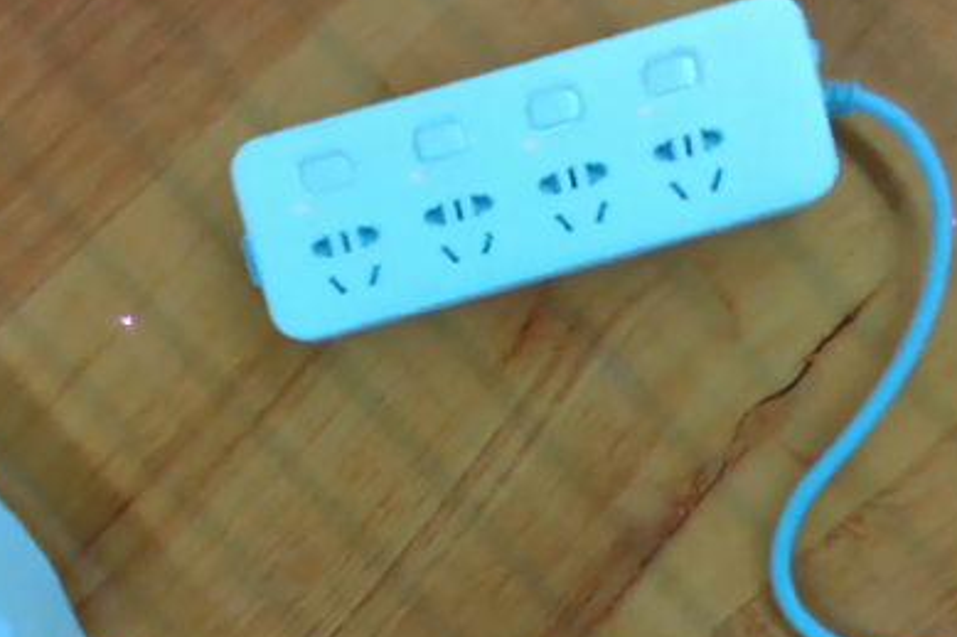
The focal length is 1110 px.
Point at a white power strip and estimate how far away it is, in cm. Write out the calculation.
Position in the image: (532, 170)
Edge pixels: (247, 252), (820, 90)
Size in the image = sqrt((820 - 247)**2 + (252 - 90)**2) = 595 px
Real size ~ 21.0 cm
Distance from the camera = focal length * real size / size in the image = 1110 * 21.0 / 595 = 39.2 cm
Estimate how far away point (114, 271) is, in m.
0.431
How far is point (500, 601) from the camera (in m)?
0.438
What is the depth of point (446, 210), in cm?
39.7
